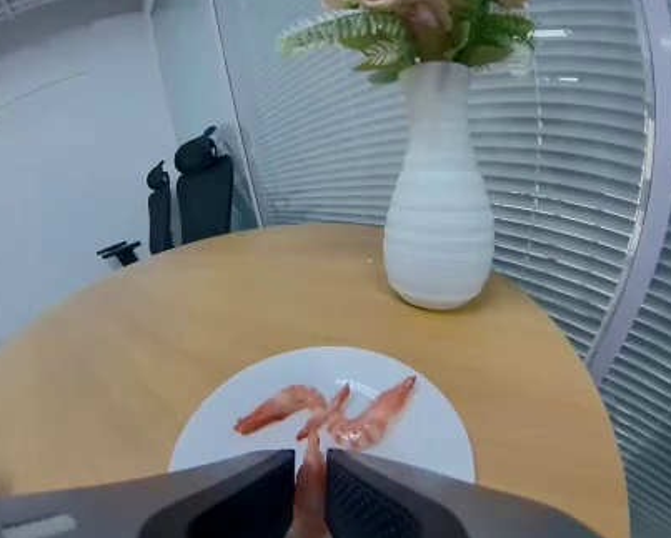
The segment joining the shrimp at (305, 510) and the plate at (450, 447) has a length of 2.9 in.
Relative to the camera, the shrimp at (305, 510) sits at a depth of 2.9 in.
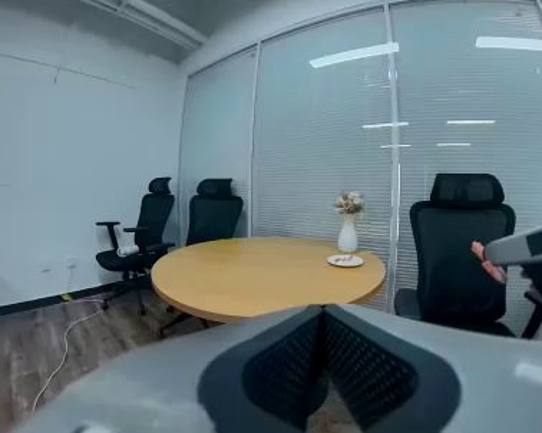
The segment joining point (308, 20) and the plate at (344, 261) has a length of 68.9 in.
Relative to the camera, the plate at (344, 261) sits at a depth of 35.2 in.
